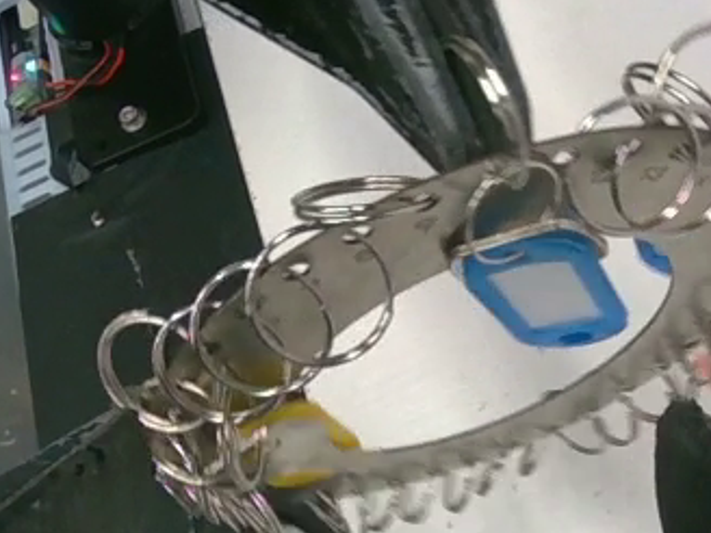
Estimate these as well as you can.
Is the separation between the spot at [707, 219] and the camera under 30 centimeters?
yes

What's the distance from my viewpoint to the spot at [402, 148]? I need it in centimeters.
43.4 centimeters

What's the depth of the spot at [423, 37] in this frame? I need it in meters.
0.130 meters

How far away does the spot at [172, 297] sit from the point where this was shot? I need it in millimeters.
438 millimeters

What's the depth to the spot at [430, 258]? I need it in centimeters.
14.1 centimeters

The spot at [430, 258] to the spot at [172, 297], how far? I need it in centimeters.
31.3 centimeters

